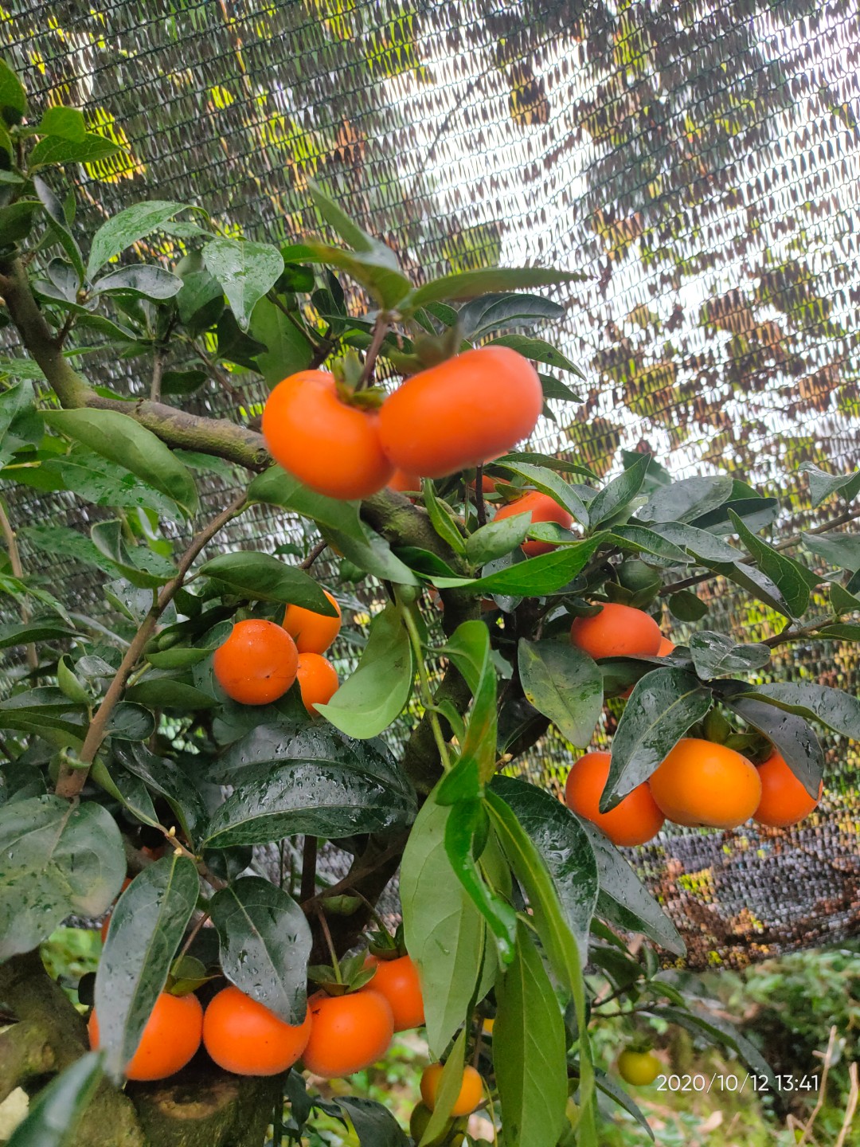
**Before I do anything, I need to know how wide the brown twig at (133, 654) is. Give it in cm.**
0.5

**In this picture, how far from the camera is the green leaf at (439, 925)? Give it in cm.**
30.1

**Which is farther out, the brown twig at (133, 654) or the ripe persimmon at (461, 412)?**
brown twig

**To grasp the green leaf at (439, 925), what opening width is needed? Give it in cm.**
2.4

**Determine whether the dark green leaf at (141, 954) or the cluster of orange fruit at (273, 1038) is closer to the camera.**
dark green leaf

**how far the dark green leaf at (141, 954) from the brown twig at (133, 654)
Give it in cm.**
9.5

